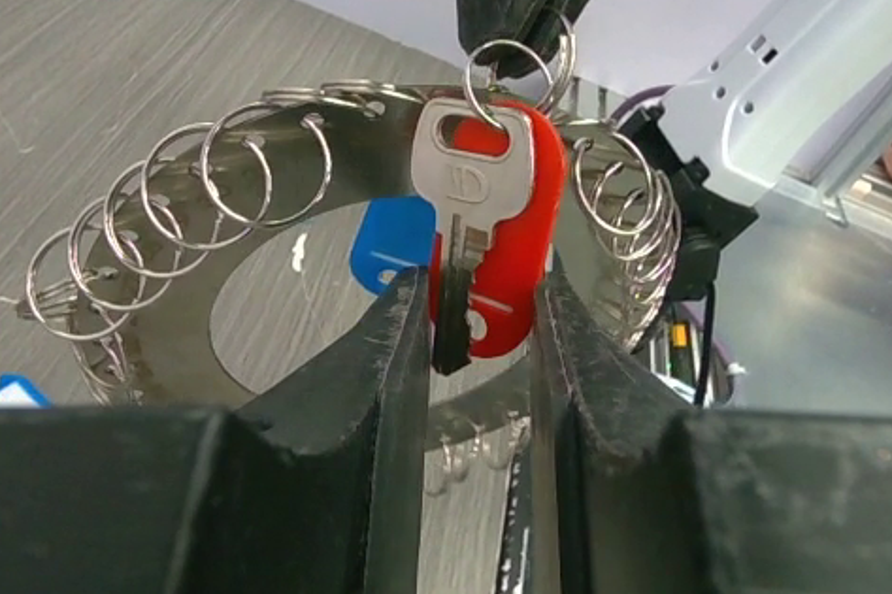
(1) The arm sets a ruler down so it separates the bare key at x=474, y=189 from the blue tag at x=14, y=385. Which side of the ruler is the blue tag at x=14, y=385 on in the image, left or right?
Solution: left
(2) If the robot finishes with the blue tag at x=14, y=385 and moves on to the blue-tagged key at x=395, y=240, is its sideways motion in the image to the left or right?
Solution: right
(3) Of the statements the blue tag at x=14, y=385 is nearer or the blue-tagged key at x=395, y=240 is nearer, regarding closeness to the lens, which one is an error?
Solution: the blue tag is nearer
